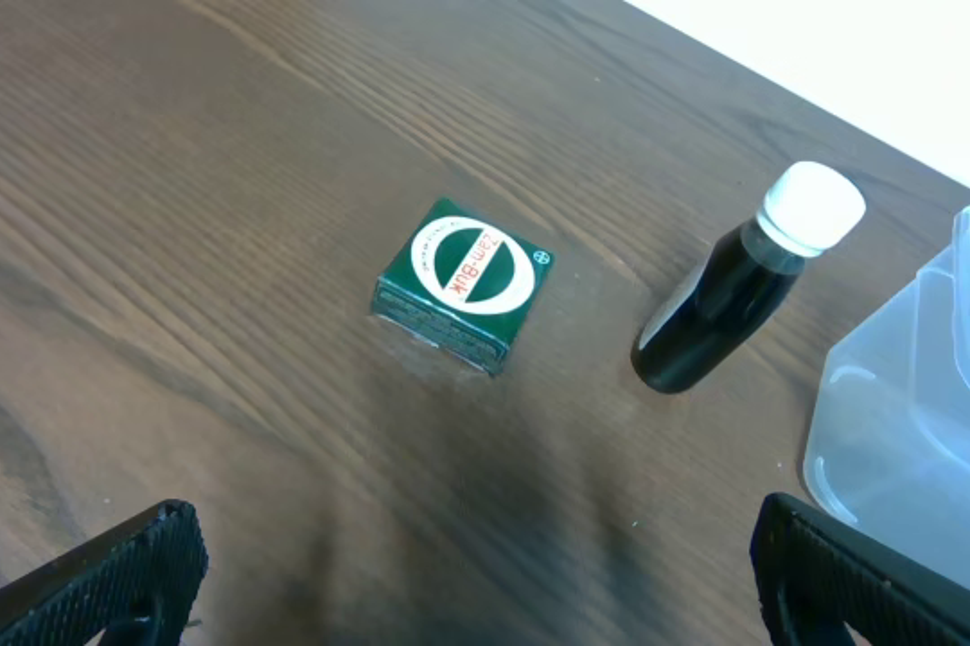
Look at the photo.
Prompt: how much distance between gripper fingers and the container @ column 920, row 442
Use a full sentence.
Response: From the end effector fingertips to the container @ column 920, row 442 it is 0.213 meters.

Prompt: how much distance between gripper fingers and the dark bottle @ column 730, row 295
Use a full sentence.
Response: From the end effector fingertips to the dark bottle @ column 730, row 295 it is 0.178 meters.

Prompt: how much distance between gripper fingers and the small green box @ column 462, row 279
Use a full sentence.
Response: From the end effector fingertips to the small green box @ column 462, row 279 it is 0.165 meters.

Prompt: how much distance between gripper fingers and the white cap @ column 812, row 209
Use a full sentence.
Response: From the end effector fingertips to the white cap @ column 812, row 209 it is 0.178 meters.

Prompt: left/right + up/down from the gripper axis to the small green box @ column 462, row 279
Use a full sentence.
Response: The in-plane displacement from the gripper axis to the small green box @ column 462, row 279 amounts to 0.001 meters left and 0.021 meters down.

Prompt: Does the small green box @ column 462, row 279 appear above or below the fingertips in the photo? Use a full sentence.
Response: In the photo, the small green box @ column 462, row 279 is above the fingertips.

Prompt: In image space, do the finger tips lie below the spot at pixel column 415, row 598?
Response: No.

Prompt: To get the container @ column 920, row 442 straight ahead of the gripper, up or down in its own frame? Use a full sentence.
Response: For pointing at the container @ column 920, row 442, the required vertical shift in the end effector's frame is down.

